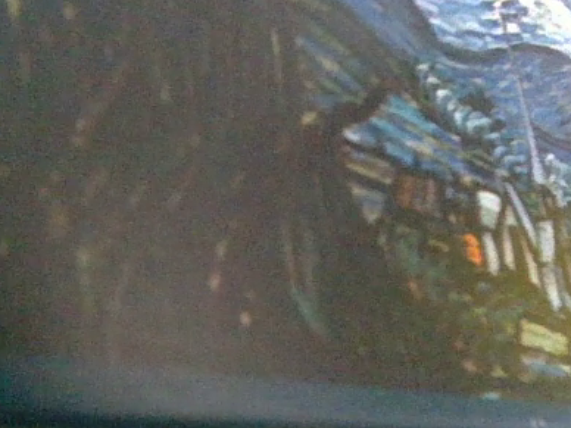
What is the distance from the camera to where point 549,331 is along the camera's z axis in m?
0.056

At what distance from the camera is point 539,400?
52 mm

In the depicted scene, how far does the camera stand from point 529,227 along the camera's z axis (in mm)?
59

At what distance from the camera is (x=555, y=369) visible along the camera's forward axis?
0.055 meters

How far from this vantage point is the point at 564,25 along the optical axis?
0.269ft

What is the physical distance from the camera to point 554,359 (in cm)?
5.5

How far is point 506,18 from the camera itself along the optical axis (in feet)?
0.227

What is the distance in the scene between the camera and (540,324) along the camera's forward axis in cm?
5.5

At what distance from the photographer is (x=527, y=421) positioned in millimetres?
51

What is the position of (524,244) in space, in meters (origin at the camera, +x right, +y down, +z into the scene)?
(0.022, 0.003, 0.057)
